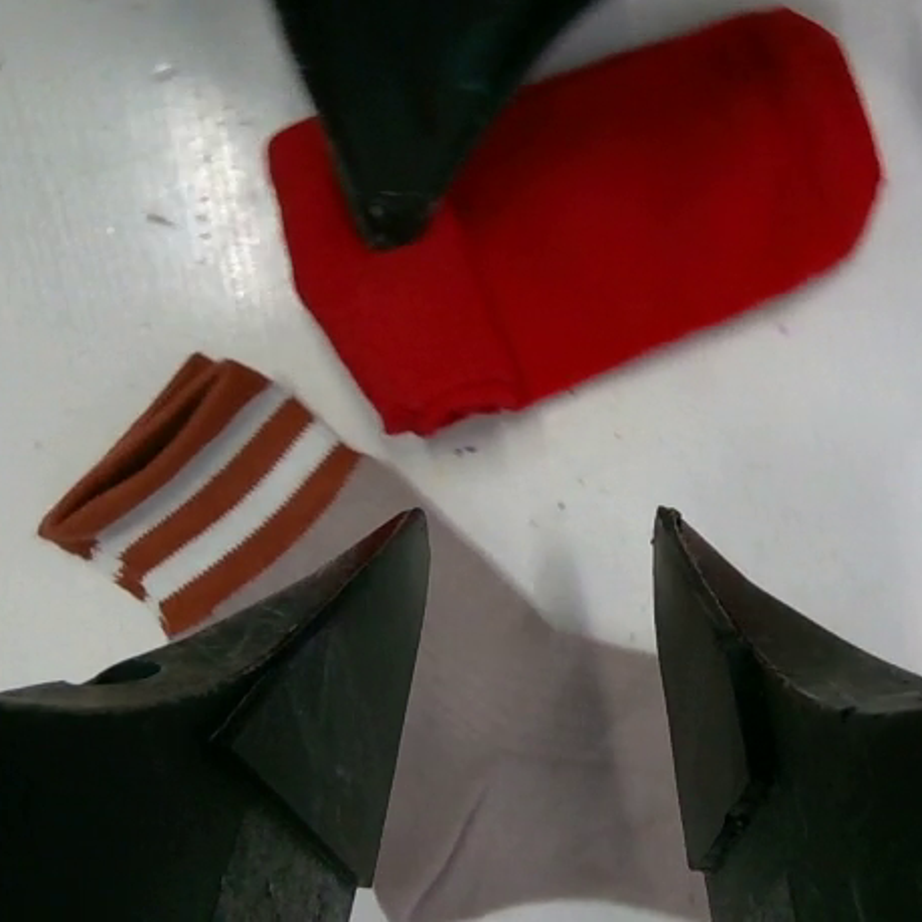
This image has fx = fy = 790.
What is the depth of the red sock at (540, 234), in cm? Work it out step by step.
Real span ≈ 17.0 cm
Endpoints: (301, 293), (874, 154)
Span in pixels = √((874 − 301)² + (293 − 154)²) = 590 px
Depth = focal length × real span / span in pixels = 790 × 17.0 / 590 = 22.8 cm
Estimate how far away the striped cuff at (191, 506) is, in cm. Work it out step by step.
Real span ≈ 7.3 cm
Endpoints: (120, 585), (292, 396)
Span in pixels = √((292 − 120)² + (585 − 396)²) = 256 px
Depth = focal length × real span / span in pixels = 790 × 7.3 / 256 = 22.5 cm
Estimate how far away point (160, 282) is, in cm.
22.5
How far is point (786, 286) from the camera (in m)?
0.236
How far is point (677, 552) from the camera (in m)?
0.122
